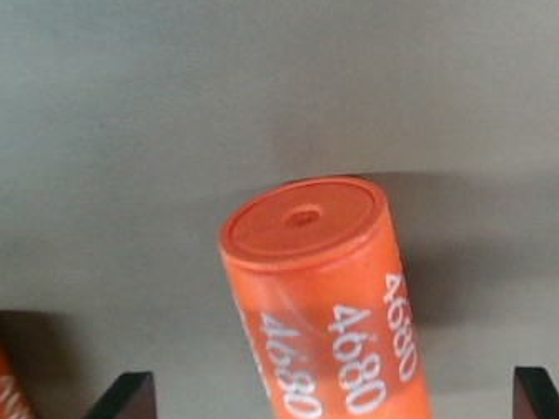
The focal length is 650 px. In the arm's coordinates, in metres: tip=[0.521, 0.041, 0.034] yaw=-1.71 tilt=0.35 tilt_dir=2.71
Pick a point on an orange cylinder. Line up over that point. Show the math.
Orange cylinder: at (326, 333)
Where the gripper would land: (340, 372)
Gap right in the picture ≈ -0.003 m
Gap up in the picture ≈ 0.013 m
Picture right, in the arm's axes = (cos(yaw), sin(yaw)) = (cos(-1.71), sin(-1.71)) = (-0.139, -0.990)
Picture up, in the arm's axes = (-sin(yaw), cos(yaw)) = (0.990, -0.139)
Move = gap right · picture right + gap up · picture up = -0.003 · (-0.139, -0.990) + 0.013 · (0.990, -0.139) = (0.013, 0.001) m
Target = tip + move = (0.521, 0.041) + (0.013, 0.001) = (0.534, 0.042) m
Distance to move = √(0.013² + 0.001²) = 0.013 m
Lined up to begin with (within 0.02 m)? 0.013 < 0.02, so yes
